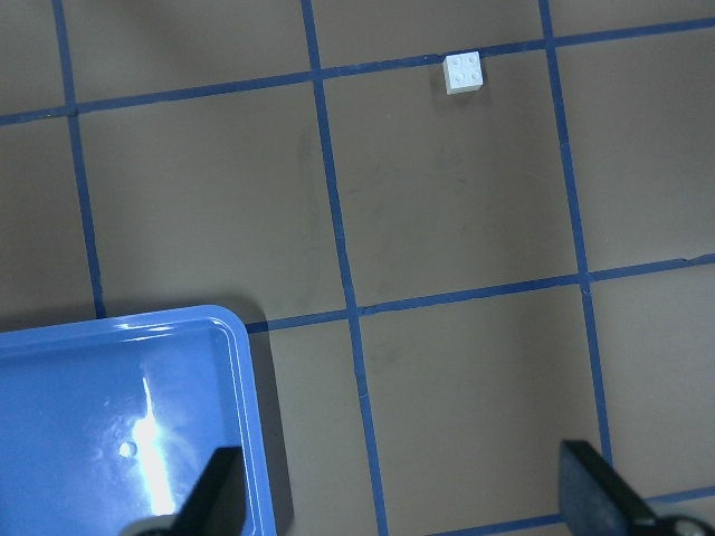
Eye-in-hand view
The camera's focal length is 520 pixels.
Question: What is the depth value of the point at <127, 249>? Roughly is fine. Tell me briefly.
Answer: About 51 centimetres.

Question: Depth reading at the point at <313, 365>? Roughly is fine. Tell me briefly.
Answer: The point at <313, 365> sits about 52 centimetres away.

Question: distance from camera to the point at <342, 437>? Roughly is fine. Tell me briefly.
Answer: 52 centimetres from the camera.

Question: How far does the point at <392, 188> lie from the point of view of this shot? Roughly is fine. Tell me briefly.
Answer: That's 52 centimetres.

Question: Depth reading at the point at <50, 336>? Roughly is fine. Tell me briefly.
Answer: I'd estimate 48 centimetres.

